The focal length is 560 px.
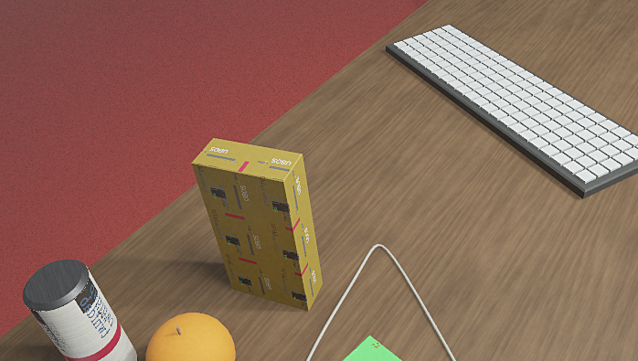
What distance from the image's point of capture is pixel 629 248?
58.4cm

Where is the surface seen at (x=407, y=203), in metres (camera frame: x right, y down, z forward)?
(0.106, 0.027, 0.669)

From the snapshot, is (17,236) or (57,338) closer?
(57,338)

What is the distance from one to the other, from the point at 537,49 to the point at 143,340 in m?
0.733

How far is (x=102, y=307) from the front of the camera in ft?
1.558

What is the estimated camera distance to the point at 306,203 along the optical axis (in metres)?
0.505

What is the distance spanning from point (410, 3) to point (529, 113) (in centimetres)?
207.9

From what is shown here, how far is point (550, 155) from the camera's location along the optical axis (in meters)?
0.683

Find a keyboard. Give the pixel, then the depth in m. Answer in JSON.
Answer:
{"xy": [527, 111], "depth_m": 0.756}

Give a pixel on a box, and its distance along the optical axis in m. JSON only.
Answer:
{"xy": [261, 220], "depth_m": 0.496}

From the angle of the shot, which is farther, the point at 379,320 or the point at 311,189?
the point at 311,189

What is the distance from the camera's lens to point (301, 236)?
0.507 meters

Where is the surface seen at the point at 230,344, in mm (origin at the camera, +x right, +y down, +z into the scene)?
(-78, 145, 491)

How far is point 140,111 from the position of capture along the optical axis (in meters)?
2.195

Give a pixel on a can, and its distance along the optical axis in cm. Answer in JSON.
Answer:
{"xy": [80, 323], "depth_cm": 45.5}

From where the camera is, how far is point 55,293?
1.444 feet

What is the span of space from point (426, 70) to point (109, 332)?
0.598 m

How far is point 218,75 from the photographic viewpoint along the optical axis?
92.50 inches

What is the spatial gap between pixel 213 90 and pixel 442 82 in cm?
156.2

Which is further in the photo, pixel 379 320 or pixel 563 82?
pixel 563 82
